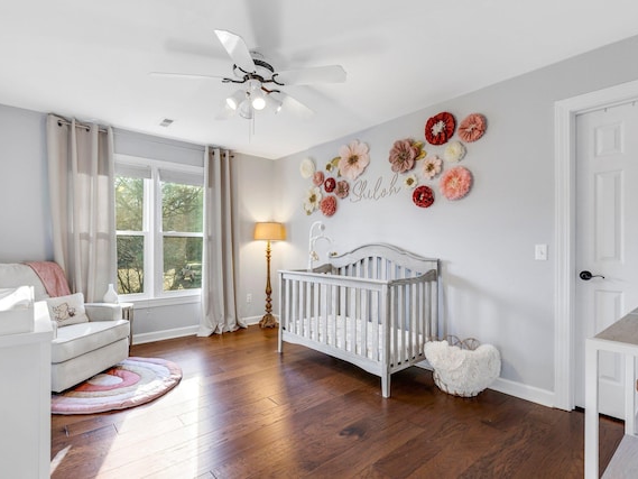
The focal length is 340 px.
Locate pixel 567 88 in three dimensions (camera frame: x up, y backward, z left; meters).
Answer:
(0.95, -2.20, -1.56)

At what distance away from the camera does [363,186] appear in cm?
343

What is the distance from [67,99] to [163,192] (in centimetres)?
128

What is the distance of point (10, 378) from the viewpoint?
0.94m

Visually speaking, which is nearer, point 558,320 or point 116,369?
point 558,320

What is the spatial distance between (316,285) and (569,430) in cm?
186

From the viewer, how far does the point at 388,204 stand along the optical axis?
3.21 metres

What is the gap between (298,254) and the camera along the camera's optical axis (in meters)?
4.26

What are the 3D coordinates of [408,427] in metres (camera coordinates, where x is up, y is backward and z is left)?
(-1.08, -1.97, -0.51)

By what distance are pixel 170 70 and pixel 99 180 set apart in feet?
5.37

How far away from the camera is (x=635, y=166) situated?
2.03 metres

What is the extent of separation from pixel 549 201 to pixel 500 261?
0.51 metres

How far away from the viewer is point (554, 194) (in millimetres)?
2246

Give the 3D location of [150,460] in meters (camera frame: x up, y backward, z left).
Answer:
(-1.08, -1.64, 0.83)

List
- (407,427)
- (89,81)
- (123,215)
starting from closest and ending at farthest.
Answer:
(407,427) < (89,81) < (123,215)

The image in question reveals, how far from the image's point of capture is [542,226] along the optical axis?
2.30 m

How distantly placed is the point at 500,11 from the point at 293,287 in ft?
8.03

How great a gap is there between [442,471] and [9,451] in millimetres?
1662

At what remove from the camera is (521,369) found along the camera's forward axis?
7.86ft

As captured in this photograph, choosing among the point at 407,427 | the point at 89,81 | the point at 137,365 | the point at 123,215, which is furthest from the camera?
the point at 123,215

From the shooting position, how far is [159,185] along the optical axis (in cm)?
373

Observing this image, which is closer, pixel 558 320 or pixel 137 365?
pixel 558 320

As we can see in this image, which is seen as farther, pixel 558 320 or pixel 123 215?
pixel 123 215
